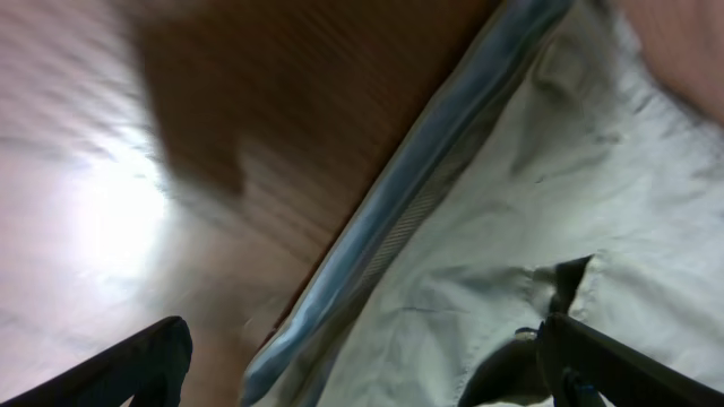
Is point (69, 120) less than 70 millimeters from the camera?
No.
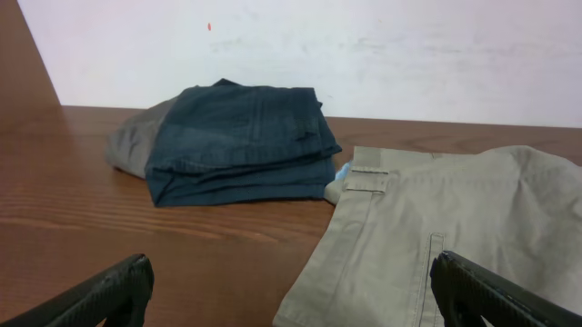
Is point (119, 149) less than 200 millimeters from the camera?
No.
